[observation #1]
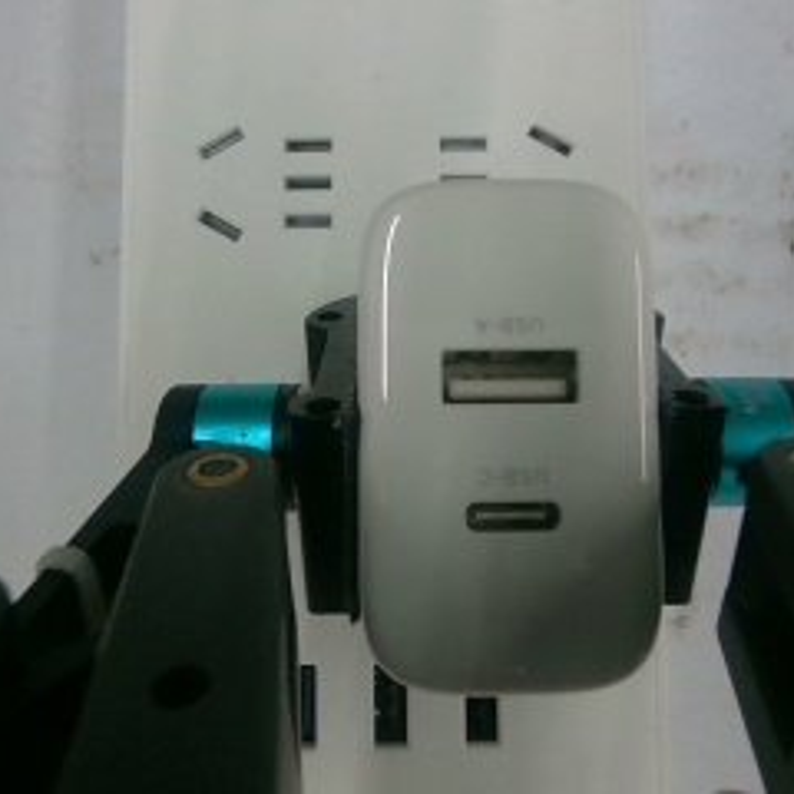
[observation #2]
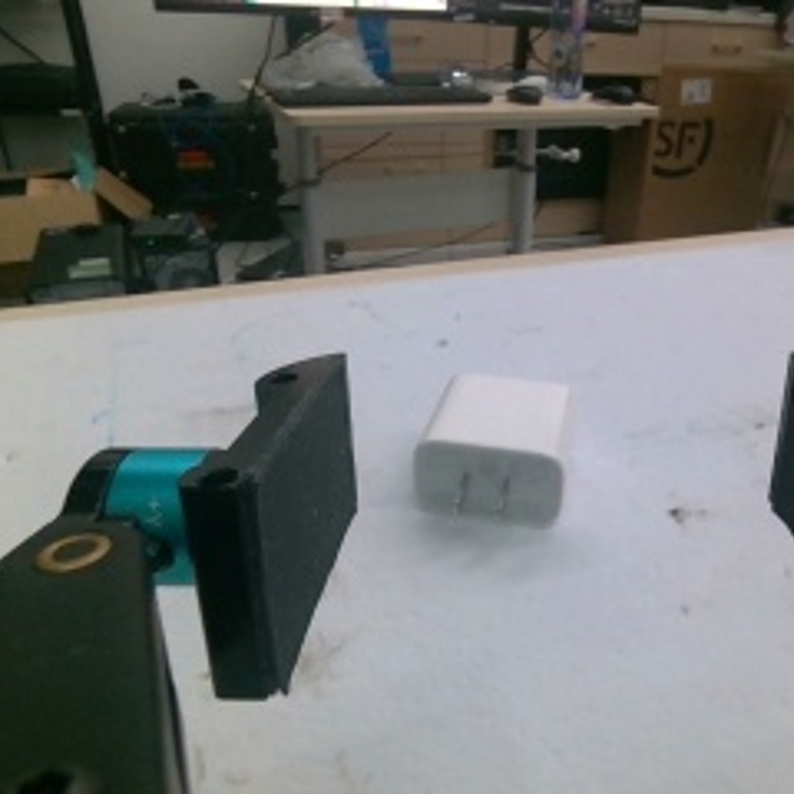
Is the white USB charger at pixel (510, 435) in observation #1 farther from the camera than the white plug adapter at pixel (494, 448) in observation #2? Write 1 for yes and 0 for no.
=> 0
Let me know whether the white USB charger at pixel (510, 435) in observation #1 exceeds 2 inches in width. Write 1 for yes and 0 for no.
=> 0
